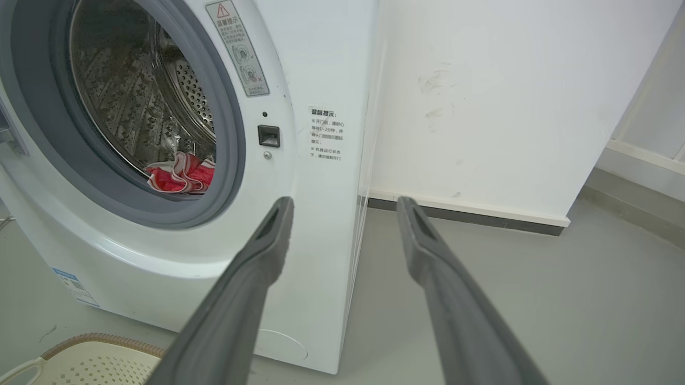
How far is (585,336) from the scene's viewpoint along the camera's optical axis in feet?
1.90

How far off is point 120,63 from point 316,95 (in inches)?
21.85

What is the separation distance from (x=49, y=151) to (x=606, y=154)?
175.2cm

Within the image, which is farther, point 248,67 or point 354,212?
point 354,212

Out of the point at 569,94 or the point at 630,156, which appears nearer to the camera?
the point at 569,94

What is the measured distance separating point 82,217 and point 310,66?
47.3 centimetres

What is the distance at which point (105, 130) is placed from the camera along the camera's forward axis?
17.34 inches

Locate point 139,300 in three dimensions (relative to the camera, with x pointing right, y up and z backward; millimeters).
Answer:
(-381, -214, -490)

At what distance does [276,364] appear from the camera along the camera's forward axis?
519 mm

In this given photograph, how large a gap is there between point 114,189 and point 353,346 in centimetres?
53.1

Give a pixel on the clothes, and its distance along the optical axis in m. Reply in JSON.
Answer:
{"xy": [181, 177], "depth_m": 0.449}

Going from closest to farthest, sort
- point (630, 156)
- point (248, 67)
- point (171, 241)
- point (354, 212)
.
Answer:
point (248, 67)
point (354, 212)
point (171, 241)
point (630, 156)

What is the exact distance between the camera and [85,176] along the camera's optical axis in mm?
379

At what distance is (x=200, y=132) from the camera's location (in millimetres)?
735

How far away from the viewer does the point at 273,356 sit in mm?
500

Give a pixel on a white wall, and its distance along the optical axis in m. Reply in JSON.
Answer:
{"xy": [508, 107], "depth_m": 0.716}

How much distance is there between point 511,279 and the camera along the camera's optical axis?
721mm

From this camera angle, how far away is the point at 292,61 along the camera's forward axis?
0.21m

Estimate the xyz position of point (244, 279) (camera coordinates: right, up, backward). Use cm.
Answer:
(-2.7, -2.6, -7.4)
